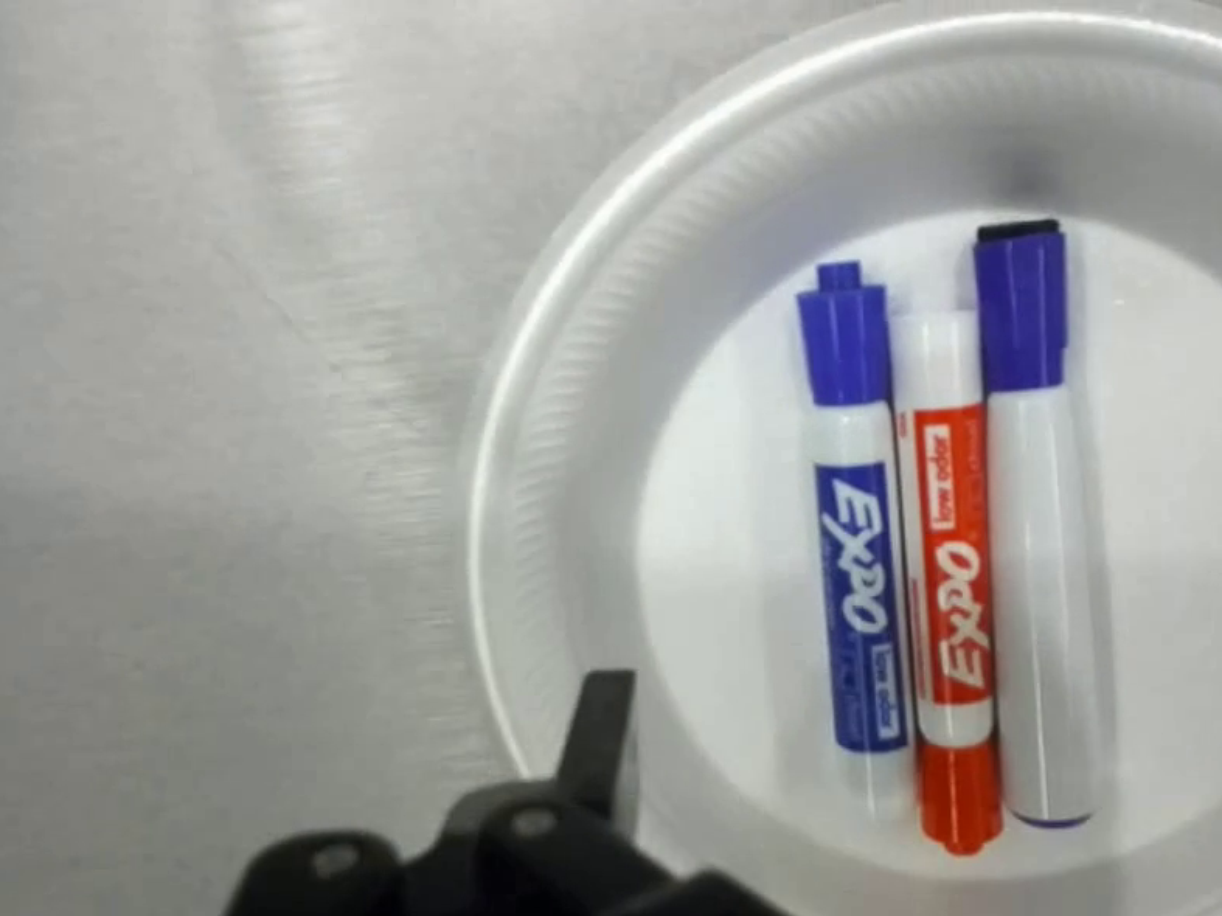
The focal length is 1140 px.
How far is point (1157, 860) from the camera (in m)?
0.27
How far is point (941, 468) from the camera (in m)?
0.23
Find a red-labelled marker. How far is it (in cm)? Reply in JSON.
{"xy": [952, 542], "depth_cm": 23.7}
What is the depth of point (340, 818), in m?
0.29
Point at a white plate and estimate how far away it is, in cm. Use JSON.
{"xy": [1211, 542], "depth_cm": 24.8}
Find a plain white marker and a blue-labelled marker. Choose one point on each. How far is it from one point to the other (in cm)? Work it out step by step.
Plain white marker: at (1041, 590), depth ≈ 24.2 cm
Blue-labelled marker: at (864, 590), depth ≈ 24.2 cm
Offset across the image ≈ 3.7 cm
Depth offset = 24.2 − 24.2 = 0.0 cm
Total distance = √(offset across the image² + depth offset²) = √(3.7² + 0.0²) = 3.7 cm
